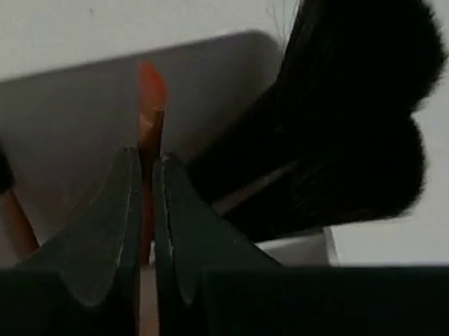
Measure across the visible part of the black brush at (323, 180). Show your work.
True size ≈ 1.6 cm
Endpoints: (314, 150), (338, 224)
Size in the image = √((338 - 314)² + (224 - 150)²) = 78 px
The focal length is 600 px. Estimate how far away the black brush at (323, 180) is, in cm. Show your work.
Depth = focal length × true size / size in the image = 600 × 1.6 / 78 = 12.3 cm
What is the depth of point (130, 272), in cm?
7.8
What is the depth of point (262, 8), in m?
0.320
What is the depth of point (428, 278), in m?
0.034
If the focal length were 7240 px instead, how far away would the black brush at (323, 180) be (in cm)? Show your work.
Depth = focal length × true size / size in the image = 7240 × 1.6 / 78 = 148.5 cm
